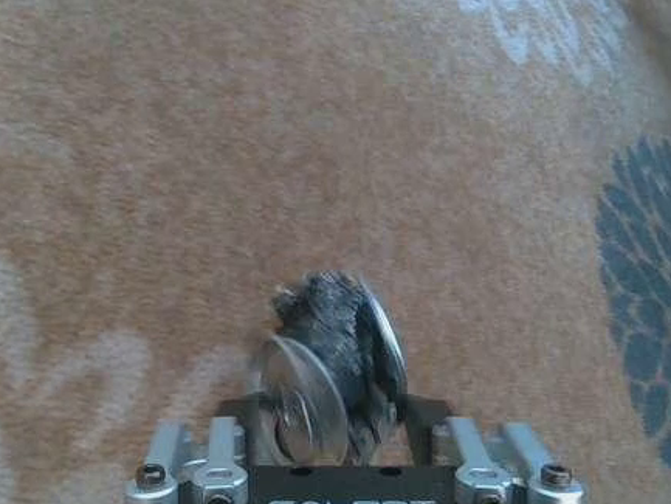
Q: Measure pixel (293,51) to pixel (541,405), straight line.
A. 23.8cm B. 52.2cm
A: A
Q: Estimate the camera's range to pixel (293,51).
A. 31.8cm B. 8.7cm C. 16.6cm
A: A
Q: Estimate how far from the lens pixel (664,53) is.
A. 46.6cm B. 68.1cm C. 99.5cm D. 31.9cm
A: B
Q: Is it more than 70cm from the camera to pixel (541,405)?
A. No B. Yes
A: A
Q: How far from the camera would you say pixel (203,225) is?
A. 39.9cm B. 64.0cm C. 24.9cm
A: C
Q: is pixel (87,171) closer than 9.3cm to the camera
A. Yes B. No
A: B
